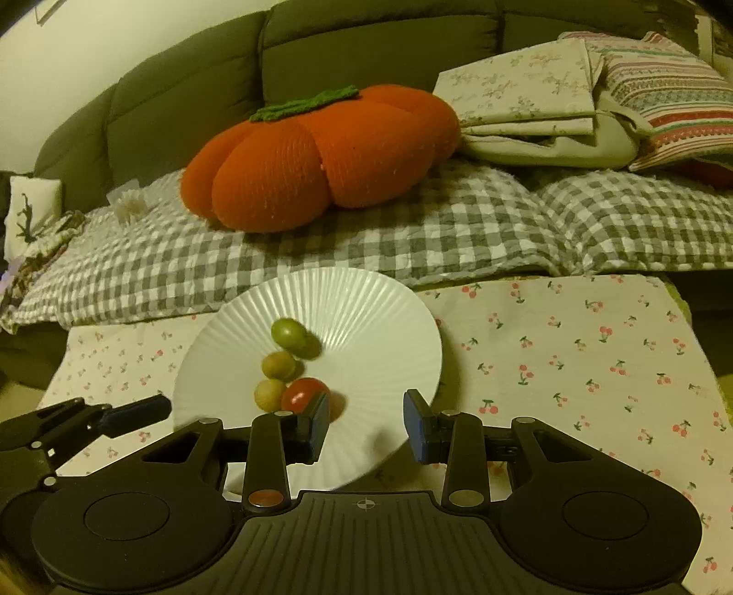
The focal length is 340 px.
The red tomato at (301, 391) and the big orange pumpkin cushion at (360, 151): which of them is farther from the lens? the big orange pumpkin cushion
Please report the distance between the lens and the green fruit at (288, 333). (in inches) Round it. approximately 11 in
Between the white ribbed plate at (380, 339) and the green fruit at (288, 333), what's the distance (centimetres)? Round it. approximately 7 cm
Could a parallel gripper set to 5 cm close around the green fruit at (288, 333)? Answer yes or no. yes
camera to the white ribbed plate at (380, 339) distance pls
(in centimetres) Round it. approximately 27 cm
